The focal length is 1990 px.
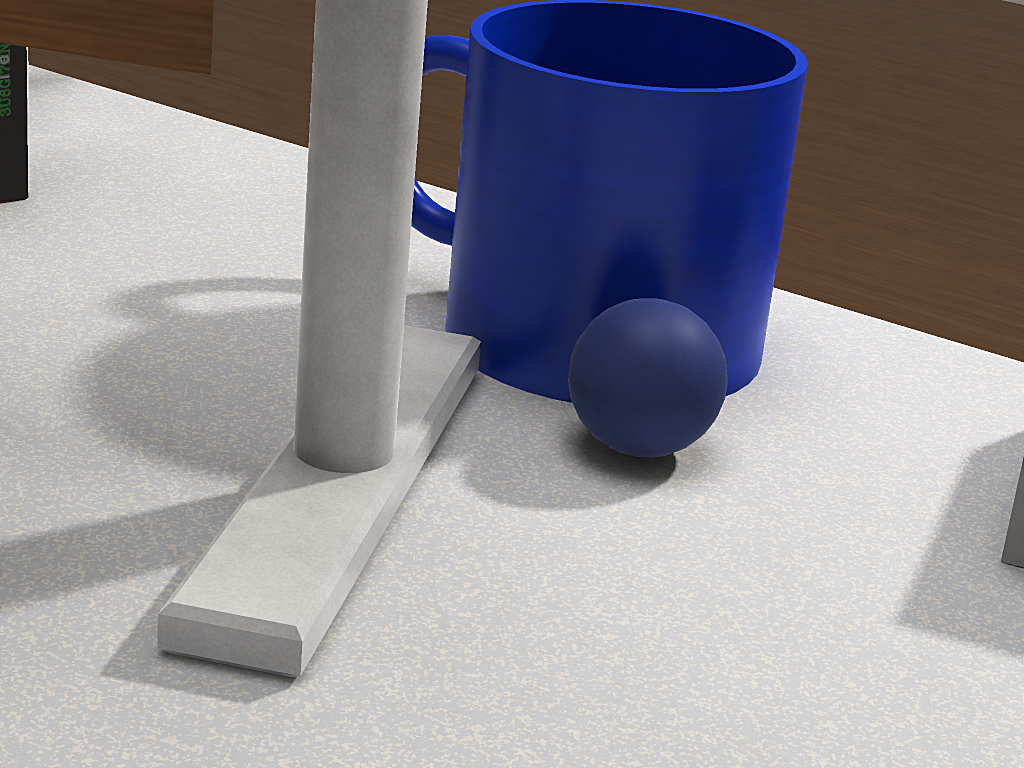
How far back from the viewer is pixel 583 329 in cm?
52.1

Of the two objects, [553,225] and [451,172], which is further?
[451,172]

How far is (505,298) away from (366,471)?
0.089 metres

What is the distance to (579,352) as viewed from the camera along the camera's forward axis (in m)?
0.492

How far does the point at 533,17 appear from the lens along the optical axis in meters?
0.564

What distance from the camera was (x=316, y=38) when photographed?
42.1 centimetres

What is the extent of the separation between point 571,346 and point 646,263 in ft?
0.100

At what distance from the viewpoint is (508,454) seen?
498 mm

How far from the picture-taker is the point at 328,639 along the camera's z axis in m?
0.413

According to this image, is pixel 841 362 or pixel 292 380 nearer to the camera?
pixel 292 380

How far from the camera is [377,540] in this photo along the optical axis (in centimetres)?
44.7

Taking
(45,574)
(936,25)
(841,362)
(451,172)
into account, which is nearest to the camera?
(45,574)

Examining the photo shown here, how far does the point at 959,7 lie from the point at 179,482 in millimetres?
4607

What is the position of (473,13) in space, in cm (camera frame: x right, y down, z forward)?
(-8.4, -80.7, 434.2)

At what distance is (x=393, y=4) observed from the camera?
411 millimetres

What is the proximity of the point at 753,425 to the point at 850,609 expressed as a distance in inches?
3.67

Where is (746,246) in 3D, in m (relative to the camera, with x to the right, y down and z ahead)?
(0.062, -0.036, 0.524)
